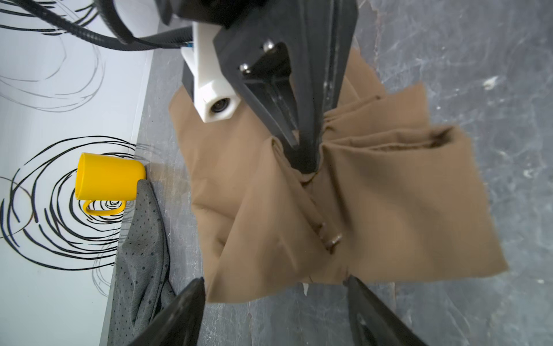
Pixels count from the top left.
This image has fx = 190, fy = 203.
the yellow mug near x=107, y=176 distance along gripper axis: 9.3 inches
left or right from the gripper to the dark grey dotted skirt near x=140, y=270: Left
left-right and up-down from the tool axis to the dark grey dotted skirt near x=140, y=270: Left: 7.8 inches, then down: 6.2 inches
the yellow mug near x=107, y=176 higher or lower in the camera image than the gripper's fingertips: Higher
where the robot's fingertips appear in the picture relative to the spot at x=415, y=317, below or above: Above
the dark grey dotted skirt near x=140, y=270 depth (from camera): 11.2 inches
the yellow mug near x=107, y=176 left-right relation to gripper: Left
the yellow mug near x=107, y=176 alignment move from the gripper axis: Left: 11.4 inches, then down: 2.7 inches
